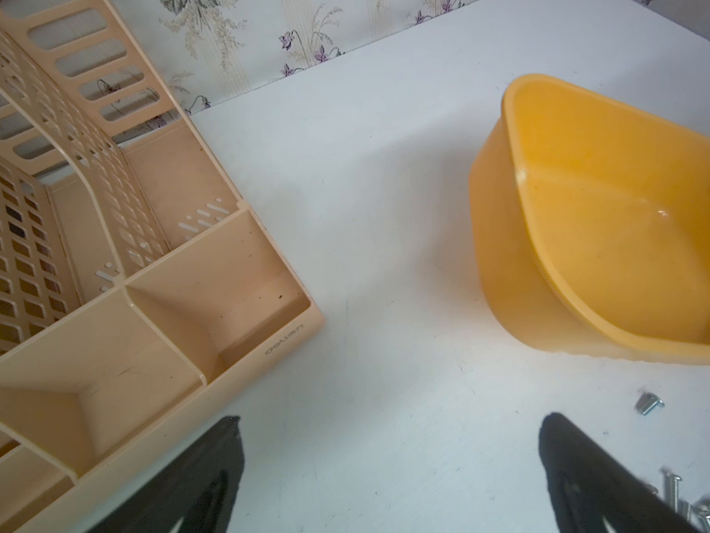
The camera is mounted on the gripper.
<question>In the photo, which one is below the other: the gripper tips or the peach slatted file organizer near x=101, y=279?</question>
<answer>The gripper tips appear below the peach slatted file organizer near x=101, y=279 in the photo.</answer>
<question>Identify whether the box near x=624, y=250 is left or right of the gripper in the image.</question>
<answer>Right, that's it.</answer>
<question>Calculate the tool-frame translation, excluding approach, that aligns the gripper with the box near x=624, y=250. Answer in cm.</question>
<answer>Go 20.7cm right and 3.4cm down.</answer>
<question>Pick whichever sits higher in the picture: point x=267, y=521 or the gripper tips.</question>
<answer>The gripper tips are higher in the picture.</answer>
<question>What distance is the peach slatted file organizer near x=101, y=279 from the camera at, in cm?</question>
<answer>About 28.3cm from the camera.</answer>
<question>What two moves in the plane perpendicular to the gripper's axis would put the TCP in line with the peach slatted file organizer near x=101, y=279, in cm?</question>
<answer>Go 27.0cm left and 5.9cm down.</answer>
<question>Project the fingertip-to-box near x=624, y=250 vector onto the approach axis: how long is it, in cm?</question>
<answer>Around 18.5cm forward.</answer>
